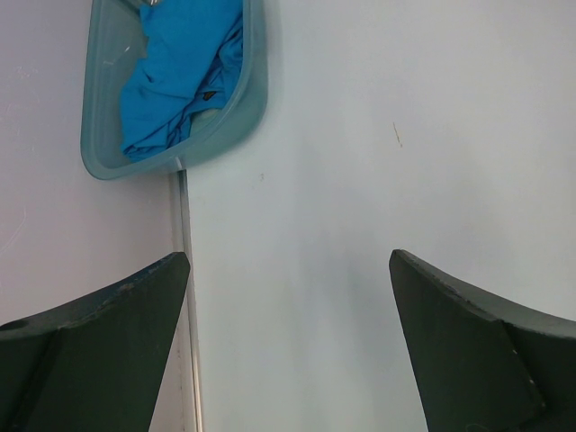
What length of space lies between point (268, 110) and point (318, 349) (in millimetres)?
244

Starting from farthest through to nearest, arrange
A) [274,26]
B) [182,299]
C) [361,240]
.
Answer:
[274,26], [361,240], [182,299]

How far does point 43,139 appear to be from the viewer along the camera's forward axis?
0.369 metres

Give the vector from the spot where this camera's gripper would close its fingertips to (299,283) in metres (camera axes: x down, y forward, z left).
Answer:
(0.040, 0.167, -0.009)

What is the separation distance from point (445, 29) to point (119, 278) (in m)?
0.410

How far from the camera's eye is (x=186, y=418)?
14.81 inches

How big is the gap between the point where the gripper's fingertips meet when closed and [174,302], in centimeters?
4.8

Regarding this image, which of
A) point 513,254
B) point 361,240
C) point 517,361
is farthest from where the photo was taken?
point 361,240

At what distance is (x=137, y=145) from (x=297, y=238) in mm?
230

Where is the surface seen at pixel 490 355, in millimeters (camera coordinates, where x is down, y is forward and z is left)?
(30, 76, -44)

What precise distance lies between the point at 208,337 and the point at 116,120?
290 millimetres

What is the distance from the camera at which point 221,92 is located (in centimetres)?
40.0

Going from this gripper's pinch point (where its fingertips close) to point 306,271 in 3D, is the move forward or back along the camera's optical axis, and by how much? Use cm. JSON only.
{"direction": "forward", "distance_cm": 16.5}

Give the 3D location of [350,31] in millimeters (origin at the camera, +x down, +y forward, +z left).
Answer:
(-183, 342, -58)

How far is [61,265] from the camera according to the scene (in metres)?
0.348

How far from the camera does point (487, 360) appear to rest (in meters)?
0.078

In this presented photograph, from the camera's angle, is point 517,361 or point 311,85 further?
point 311,85

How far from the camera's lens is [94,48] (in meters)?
0.450

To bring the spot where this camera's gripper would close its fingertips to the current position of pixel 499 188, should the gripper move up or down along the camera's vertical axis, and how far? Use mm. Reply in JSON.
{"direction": "up", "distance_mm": 40}

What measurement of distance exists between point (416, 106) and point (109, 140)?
1.138 ft

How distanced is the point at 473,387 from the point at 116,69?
1.715 feet

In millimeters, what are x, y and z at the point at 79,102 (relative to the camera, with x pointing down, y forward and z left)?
(-141, 420, 255)

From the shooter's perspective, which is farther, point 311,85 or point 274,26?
point 274,26

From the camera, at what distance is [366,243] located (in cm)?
29.2

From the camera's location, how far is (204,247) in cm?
38.2

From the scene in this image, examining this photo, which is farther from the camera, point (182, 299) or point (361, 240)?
point (361, 240)

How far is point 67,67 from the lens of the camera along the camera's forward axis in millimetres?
419
